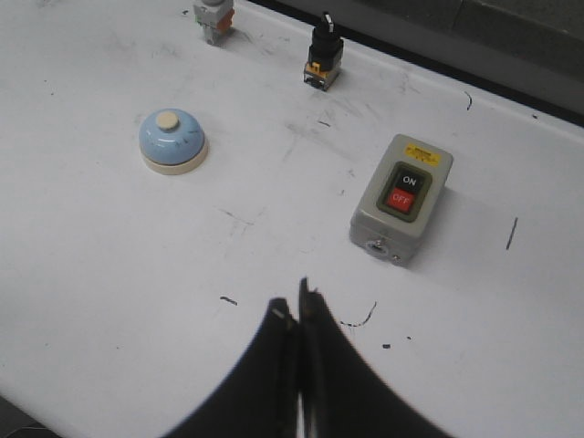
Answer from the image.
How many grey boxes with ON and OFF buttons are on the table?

There is one grey box with ON and OFF buttons.

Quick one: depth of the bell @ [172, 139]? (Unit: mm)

404 mm

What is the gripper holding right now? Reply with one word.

Nothing

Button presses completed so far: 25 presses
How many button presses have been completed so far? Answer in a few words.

25 presses

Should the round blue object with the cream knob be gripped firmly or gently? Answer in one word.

Gently

